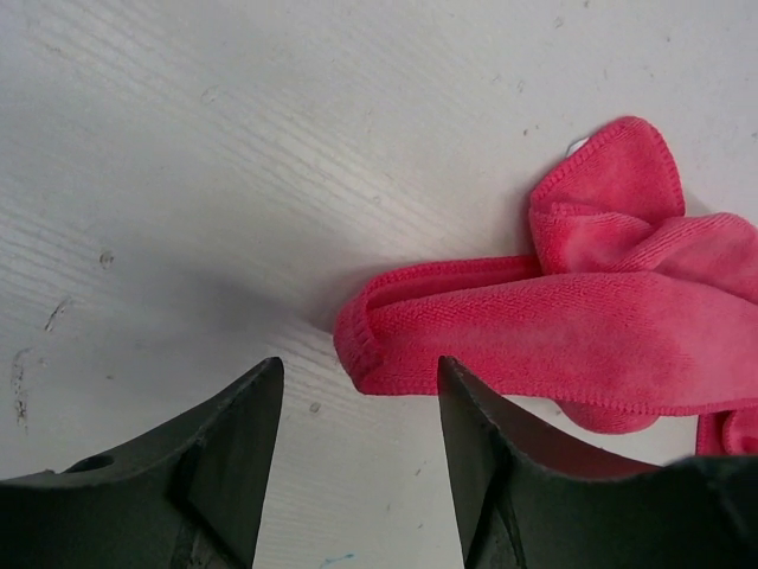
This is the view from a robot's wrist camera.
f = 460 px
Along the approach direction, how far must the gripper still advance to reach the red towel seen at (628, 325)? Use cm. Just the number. 3.0
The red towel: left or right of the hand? right
